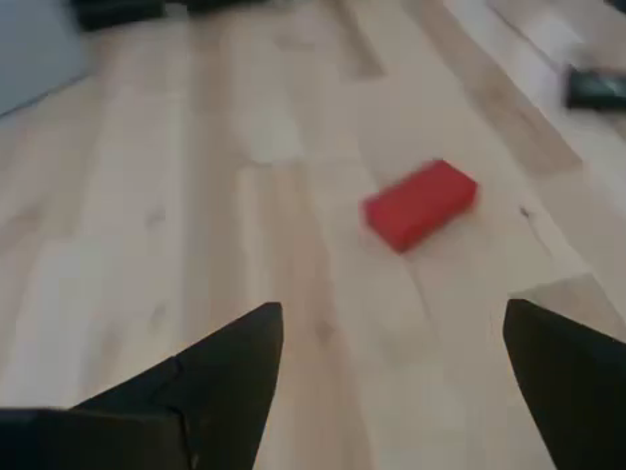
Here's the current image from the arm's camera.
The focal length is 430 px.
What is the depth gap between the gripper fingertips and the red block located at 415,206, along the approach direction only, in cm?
I'd say 14.7 centimeters.
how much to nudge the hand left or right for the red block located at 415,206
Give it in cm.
Something like 2.1 centimeters right.
